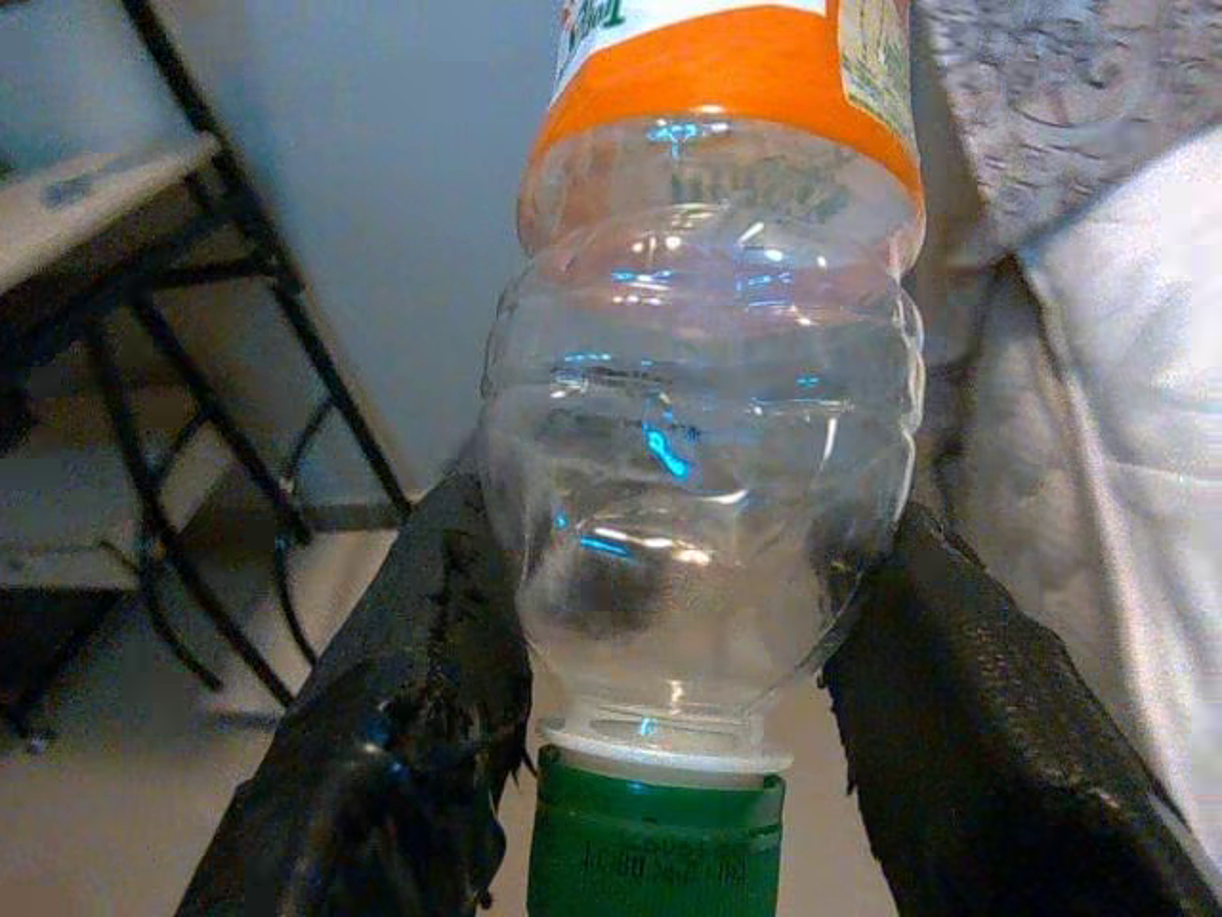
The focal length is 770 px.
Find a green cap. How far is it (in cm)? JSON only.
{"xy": [625, 849], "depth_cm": 7.3}
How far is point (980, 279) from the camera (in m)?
0.554
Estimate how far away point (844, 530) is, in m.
0.078
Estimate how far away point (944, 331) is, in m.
0.623
